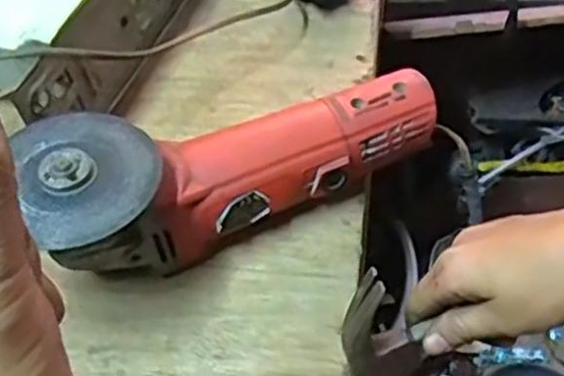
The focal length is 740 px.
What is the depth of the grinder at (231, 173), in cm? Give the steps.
Edge pixels: (18, 195), (430, 140)
Actual size ≈ 26.7 cm
Apparent size = √((430 − 18)² + (195 − 140)²) = 416 px
Distance from the camera = focal length × actual size / apparent size = 740 × 26.7 / 416 = 47.5 cm
